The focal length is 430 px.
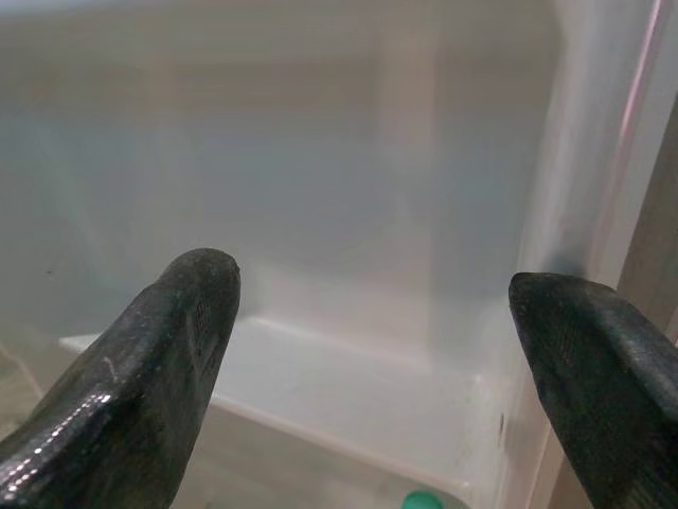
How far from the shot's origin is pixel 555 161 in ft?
0.326

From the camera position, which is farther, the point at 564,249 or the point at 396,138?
the point at 396,138

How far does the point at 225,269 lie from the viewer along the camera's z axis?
90 millimetres

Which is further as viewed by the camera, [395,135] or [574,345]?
[395,135]

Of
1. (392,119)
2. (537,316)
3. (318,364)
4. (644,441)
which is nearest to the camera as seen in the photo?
(644,441)

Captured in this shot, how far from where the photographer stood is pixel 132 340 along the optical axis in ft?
0.200

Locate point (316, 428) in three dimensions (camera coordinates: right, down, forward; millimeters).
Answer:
(-9, 95, 226)

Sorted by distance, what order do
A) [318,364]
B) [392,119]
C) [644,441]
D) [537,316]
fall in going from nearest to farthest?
[644,441]
[537,316]
[392,119]
[318,364]

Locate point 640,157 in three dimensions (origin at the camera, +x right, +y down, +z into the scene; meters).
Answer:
(0.060, -0.018, 0.083)

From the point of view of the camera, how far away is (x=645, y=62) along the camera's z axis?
76mm

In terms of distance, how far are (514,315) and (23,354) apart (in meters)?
0.361

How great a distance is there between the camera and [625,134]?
8.2 centimetres

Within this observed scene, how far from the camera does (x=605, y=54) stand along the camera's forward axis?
0.264 feet

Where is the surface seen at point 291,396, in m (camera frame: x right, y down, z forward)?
(-0.024, 0.083, 0.245)

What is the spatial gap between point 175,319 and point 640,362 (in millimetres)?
70

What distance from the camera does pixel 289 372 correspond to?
0.258m

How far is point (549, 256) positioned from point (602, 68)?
4.1 cm

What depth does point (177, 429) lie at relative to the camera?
0.228ft

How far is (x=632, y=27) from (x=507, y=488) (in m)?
0.150

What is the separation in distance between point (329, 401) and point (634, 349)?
0.194m

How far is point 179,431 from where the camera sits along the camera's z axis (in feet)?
0.231

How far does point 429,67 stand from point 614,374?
0.131 metres
